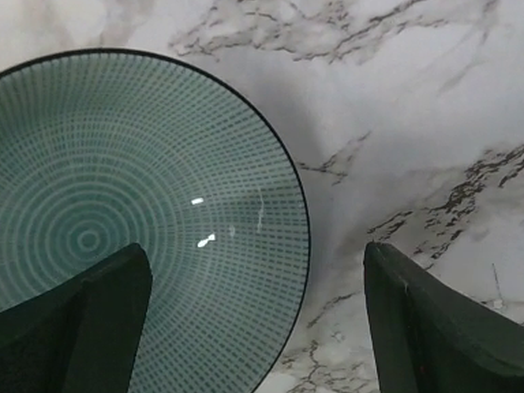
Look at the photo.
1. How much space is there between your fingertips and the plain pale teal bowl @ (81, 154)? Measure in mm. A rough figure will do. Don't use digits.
sixty-one millimetres
